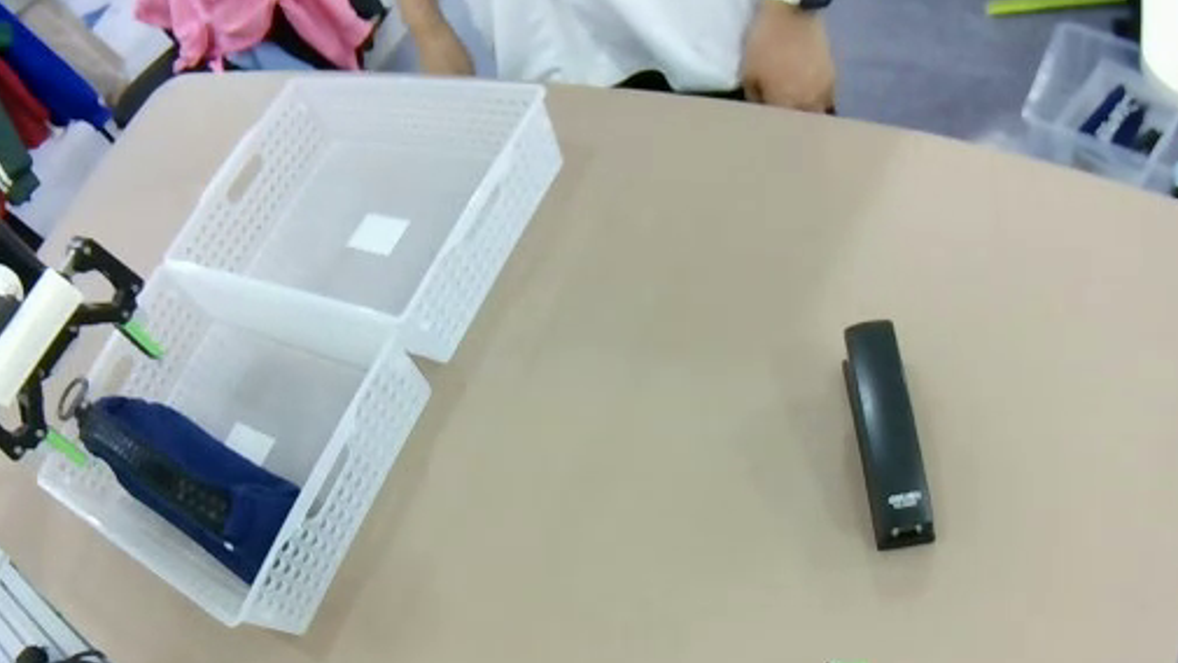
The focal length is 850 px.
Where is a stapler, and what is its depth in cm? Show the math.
Pixel: (887, 437)
Edges: (865, 323), (907, 544)
Span in pixels = sqrt((907 - 865)**2 + (544 - 323)**2) = 225 px
True span ~ 11.9 cm
Depth = focal length * true span / span in pixels = 850 * 11.9 / 225 = 45.0 cm
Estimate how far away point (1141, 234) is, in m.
0.456
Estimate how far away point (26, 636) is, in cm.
83.3
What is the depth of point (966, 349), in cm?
46.9
